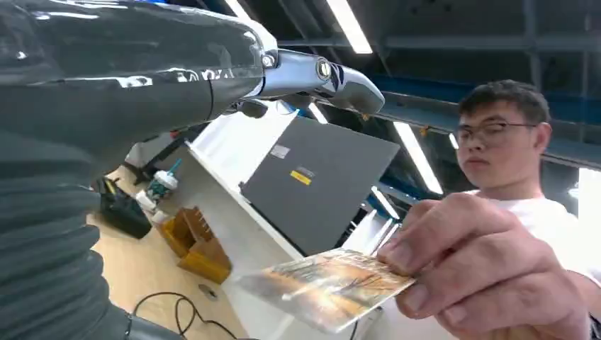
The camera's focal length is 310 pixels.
- Where along the depth axis is pixel (534, 108), counting from the camera, in mm?
= 542
